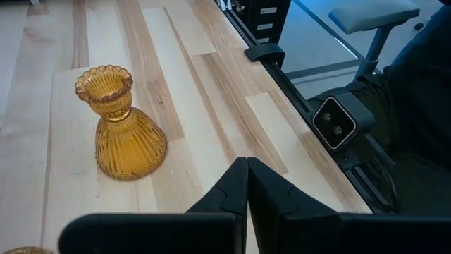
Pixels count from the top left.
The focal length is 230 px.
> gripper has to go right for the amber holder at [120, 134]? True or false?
False
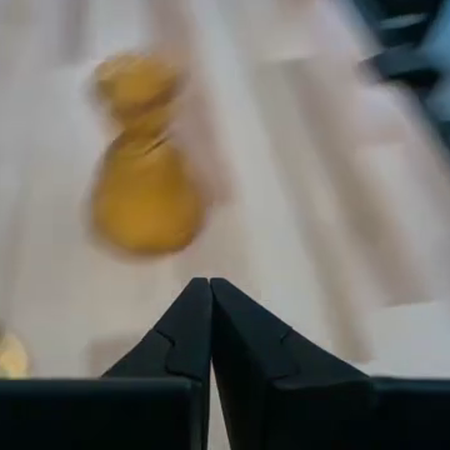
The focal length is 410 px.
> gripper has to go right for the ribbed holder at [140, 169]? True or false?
False
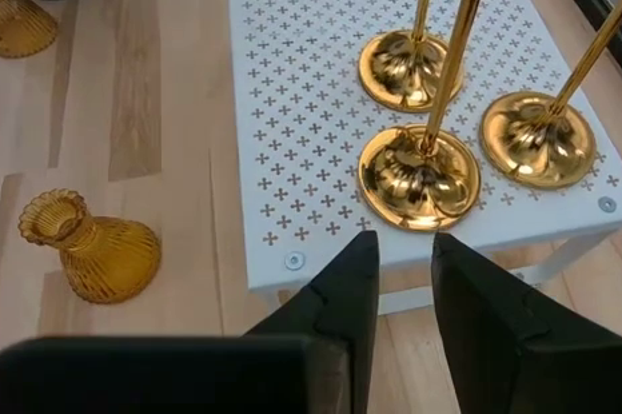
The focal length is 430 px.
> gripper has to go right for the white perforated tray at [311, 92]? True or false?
False
